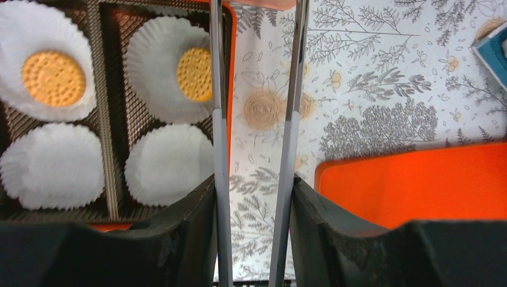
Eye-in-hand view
The horizontal offset in the image from the tool tip to the orange lid @ 418,185 is 22.0 centimeters to the right.
The remaining forward travel before the fingers are even with the orange lid @ 418,185 is 10.0 centimeters.
